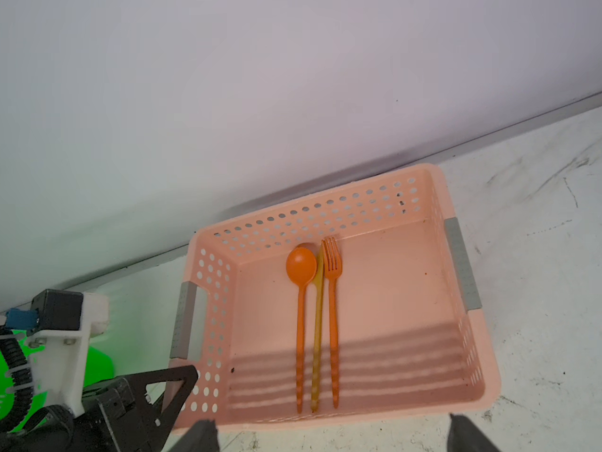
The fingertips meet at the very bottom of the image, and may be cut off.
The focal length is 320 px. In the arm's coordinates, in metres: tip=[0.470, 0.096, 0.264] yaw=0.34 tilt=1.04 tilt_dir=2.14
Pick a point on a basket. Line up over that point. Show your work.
Basket: at (321, 208)
Going straight down, the gripper lands at: (421, 443)
Error right in the image ~ -0.067 m
Error up in the image ~ 0.220 m
Image right, in the arm's axes = (cos(yaw), sin(yaw)) = (cos(0.34), sin(0.34)) = (0.943, 0.333)
Image up, in the arm's axes = (-sin(yaw), cos(yaw)) = (-0.333, 0.943)
Move = error right * image right + error up * image up = -0.067 * (0.943, 0.333) + 0.220 * (-0.333, 0.943) = (-0.136, 0.185) m
Goal = tip + move = (0.470, 0.096) + (-0.136, 0.185) = (0.334, 0.281) m
Distance to move = sqrt((-0.136)**2 + 0.185**2) = 0.230 m
Lined up before moving (within 0.02 m)? 0.230 >= 0.02, so no
